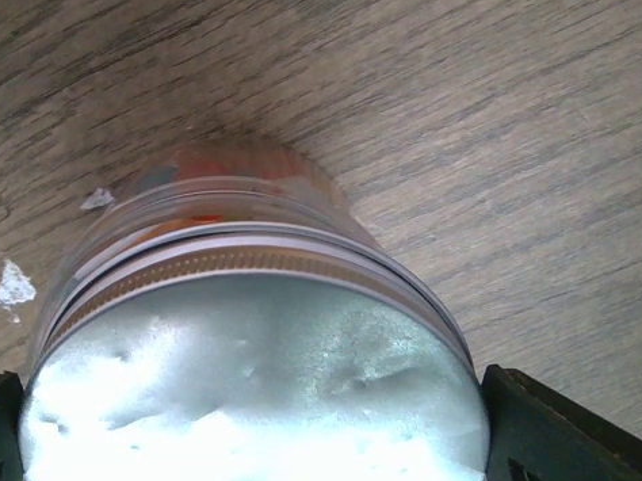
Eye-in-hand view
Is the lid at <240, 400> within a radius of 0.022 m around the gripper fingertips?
Yes

